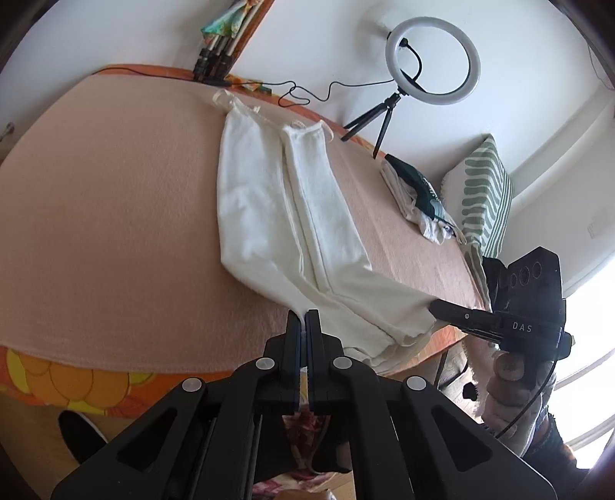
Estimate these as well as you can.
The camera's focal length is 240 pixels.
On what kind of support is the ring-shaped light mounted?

On a small black tripod.

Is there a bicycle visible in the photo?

No, there is not.

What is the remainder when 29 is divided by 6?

Five

Are the camera and the surface at 303,84 more than 80 cm apart?

No

Answer this for the image: the spot near 108,200 closer to the camera than the surface at 449,115?

Yes

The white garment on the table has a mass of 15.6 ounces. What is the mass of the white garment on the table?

15.6 ounces

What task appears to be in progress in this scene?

Grippers appear to be handling or folding a white garment on a table.

Figure out the depth difference between the striped cushion near 484,188 and the closer surface at 208,179

The striped cushion near 484,188 is farther by 48.2 cm.

